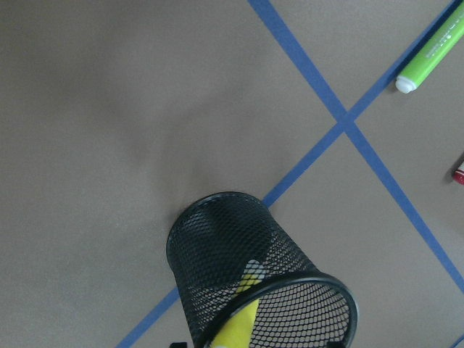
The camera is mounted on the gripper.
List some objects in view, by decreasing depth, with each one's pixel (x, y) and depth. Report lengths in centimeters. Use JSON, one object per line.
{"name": "red marker", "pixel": [458, 176], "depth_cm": 30.0}
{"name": "green marker", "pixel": [452, 29], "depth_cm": 23.1}
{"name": "black mesh pen holder", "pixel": [226, 252], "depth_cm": 19.1}
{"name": "yellow marker", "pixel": [237, 332], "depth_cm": 16.0}

